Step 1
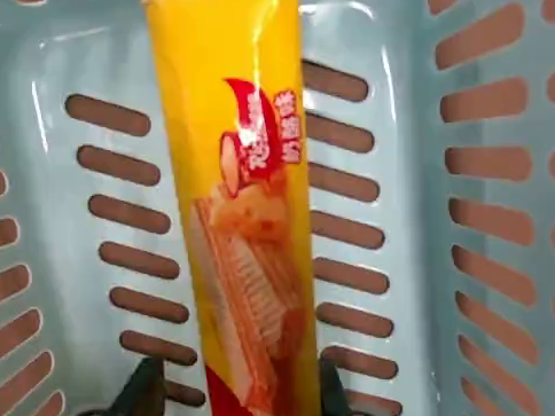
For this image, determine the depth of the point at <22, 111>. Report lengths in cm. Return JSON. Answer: {"answer_cm": 18.3}
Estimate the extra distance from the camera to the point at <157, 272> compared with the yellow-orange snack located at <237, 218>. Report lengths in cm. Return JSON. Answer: {"answer_cm": 10.5}
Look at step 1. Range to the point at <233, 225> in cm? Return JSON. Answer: {"answer_cm": 9.6}
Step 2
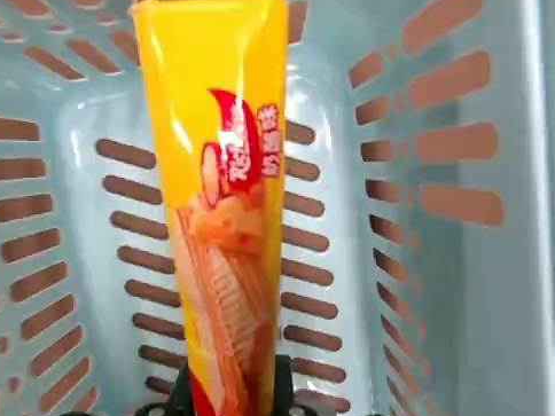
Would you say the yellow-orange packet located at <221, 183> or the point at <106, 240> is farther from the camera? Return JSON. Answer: {"answer": "point at <106, 240>"}
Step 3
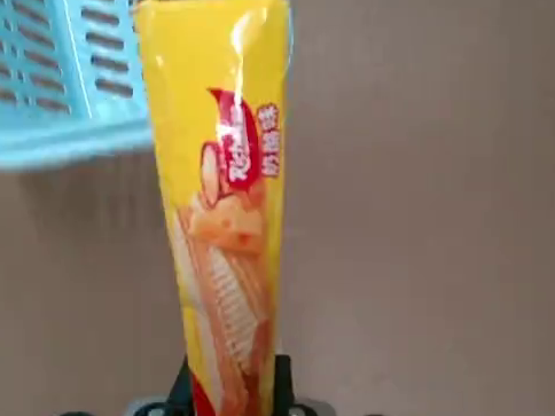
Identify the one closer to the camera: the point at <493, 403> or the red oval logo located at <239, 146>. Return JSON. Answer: {"answer": "red oval logo located at <239, 146>"}
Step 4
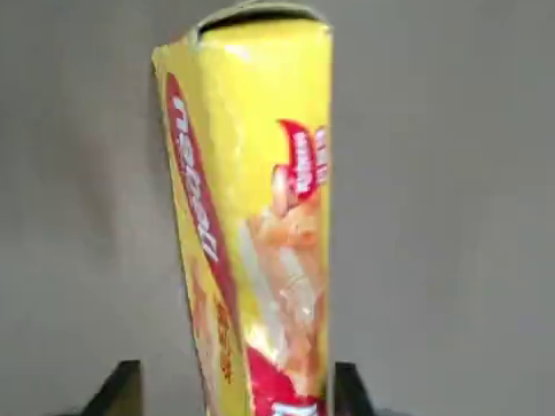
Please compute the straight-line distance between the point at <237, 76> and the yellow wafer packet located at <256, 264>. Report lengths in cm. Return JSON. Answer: {"answer_cm": 4.5}
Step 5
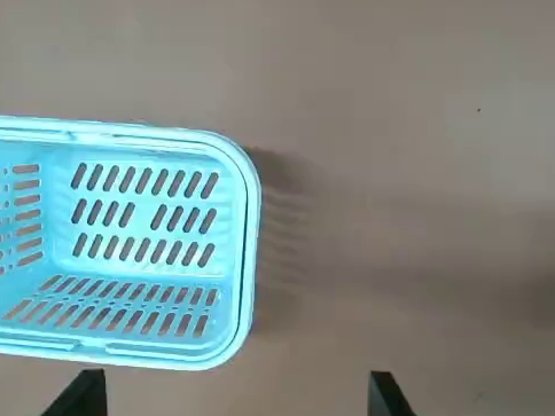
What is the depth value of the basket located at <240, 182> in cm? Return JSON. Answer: {"answer_cm": 40.5}
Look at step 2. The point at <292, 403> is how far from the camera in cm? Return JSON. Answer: {"answer_cm": 11.1}
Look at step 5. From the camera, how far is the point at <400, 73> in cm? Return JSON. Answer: {"answer_cm": 56.0}
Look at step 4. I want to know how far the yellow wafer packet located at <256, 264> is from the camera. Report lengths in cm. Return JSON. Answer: {"answer_cm": 11.1}
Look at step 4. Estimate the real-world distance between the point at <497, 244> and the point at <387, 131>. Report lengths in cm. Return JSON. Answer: {"answer_cm": 9.9}
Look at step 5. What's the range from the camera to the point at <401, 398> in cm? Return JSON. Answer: {"answer_cm": 11.6}
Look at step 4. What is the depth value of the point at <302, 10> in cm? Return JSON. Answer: {"answer_cm": 15.3}
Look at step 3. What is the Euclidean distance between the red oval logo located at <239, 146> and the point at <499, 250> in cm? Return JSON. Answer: {"answer_cm": 41.6}
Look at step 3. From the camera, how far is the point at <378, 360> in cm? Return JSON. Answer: {"answer_cm": 45.2}
